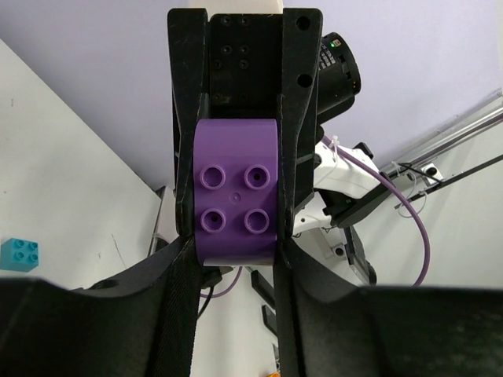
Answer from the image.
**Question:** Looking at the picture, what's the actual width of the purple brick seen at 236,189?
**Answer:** About 3.1 cm.

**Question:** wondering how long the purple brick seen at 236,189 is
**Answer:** About 5.7 cm.

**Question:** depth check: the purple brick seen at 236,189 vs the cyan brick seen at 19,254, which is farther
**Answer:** The cyan brick.

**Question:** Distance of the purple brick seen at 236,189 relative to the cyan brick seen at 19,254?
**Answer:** About 36.4 cm.

